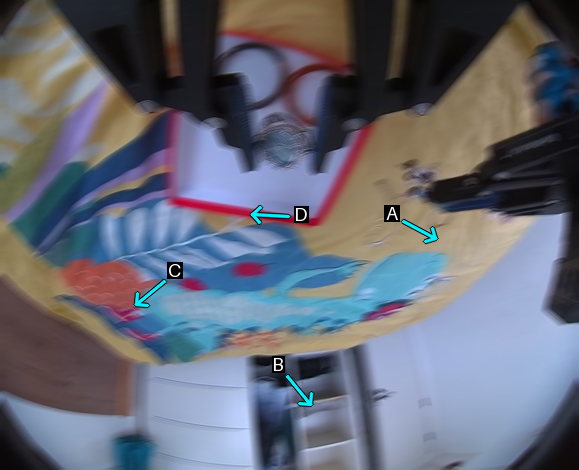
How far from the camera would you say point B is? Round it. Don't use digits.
Forty-five inches.

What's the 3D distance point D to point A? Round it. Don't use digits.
Seventeen inches.

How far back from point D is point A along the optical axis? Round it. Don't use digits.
Six inches.

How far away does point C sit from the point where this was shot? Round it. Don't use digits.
Eighteen inches.

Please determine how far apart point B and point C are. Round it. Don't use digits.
Fifty-three inches.

